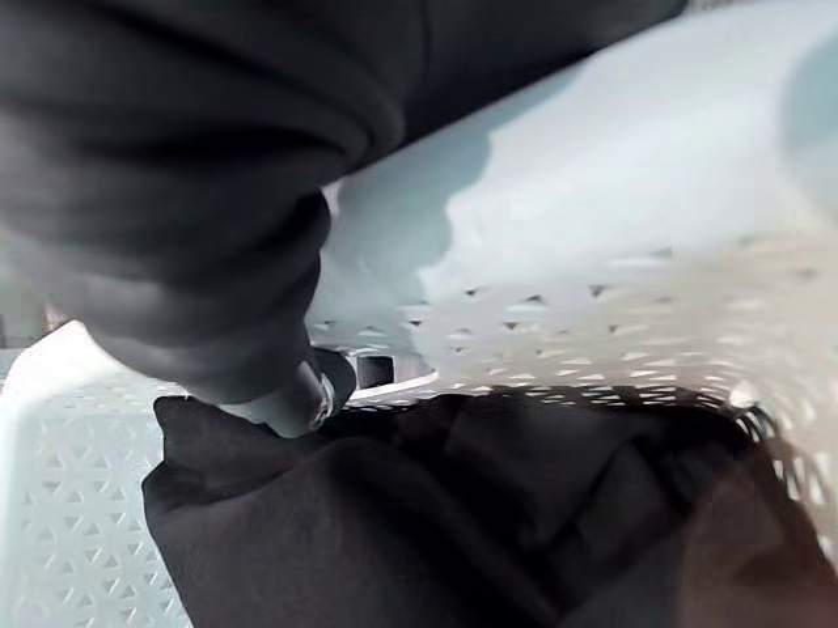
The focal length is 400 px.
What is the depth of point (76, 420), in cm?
18.2
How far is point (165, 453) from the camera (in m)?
0.182
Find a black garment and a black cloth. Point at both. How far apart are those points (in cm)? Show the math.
Black garment: at (176, 131), depth ≈ 3.6 cm
Black cloth: at (504, 510), depth ≈ 14.5 cm
Difference across the image ≈ 10.1 cm
Depth difference = 14.5 - 3.6 = 10.9 cm
Total distance = √(difference across the image² + depth difference²) = √(10.1² + 10.9²) = 14.9 cm
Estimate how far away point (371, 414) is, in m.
0.175
